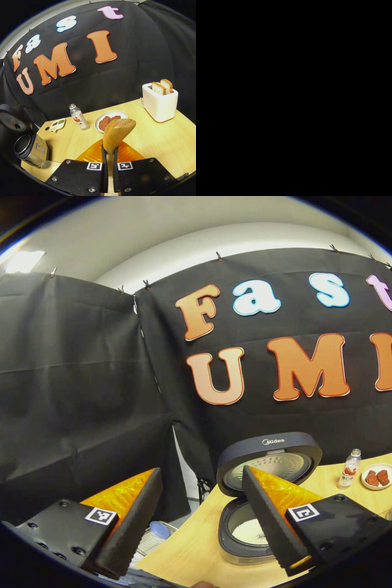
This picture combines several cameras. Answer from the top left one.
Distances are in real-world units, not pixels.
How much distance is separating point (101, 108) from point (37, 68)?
72.2cm

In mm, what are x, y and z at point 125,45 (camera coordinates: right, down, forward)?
(183, -447, 514)

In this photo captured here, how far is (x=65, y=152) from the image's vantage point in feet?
1.191

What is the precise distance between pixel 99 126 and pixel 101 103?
0.937 ft

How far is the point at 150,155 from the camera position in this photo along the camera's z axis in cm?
20.3

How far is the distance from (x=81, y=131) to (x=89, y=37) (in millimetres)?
756

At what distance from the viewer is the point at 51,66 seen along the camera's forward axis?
1.998 ft

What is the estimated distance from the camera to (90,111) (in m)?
0.778

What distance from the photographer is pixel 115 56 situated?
0.562 metres

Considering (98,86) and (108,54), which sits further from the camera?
(98,86)

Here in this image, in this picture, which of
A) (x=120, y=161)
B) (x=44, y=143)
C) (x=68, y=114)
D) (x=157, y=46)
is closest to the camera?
(x=120, y=161)

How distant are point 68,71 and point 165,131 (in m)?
0.753

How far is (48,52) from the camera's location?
0.554m

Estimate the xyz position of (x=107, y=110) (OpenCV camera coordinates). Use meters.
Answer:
(0.071, 0.106, 0.664)

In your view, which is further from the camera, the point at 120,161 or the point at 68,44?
the point at 68,44

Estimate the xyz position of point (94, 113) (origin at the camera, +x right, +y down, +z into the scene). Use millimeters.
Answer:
(-26, 137, 681)

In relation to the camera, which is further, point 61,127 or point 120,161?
point 61,127

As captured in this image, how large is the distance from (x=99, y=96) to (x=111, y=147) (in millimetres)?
616

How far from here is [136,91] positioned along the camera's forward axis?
66.0cm

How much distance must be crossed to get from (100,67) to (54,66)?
1.245ft

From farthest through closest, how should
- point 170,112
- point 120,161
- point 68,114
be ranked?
point 68,114 > point 170,112 > point 120,161

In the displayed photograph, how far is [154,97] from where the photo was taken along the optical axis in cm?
31.9

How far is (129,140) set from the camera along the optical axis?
0.325m
